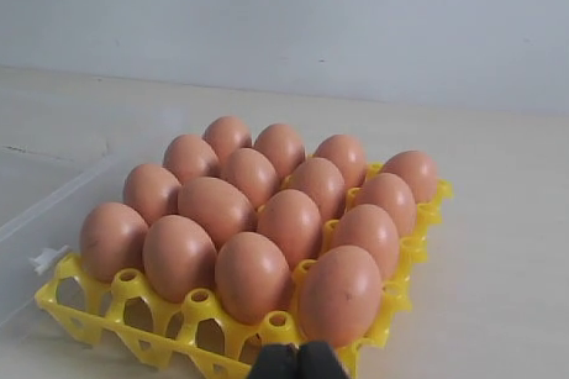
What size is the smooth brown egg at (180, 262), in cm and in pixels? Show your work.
True size ~ 4.4 cm
Edges: (161, 219), (192, 288)
Size in the image = sqrt((192 - 161)**2 + (288 - 219)**2) = 76 px
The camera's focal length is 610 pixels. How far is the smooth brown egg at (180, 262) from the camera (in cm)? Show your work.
Depth = focal length * true size / size in the image = 610 * 4.4 / 76 = 35.3 cm
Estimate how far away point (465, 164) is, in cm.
56.8
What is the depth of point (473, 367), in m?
0.36
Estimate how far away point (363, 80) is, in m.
0.69
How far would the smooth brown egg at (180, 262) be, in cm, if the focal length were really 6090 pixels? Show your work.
Depth = focal length * true size / size in the image = 6090 * 4.4 / 76 = 352.6 cm
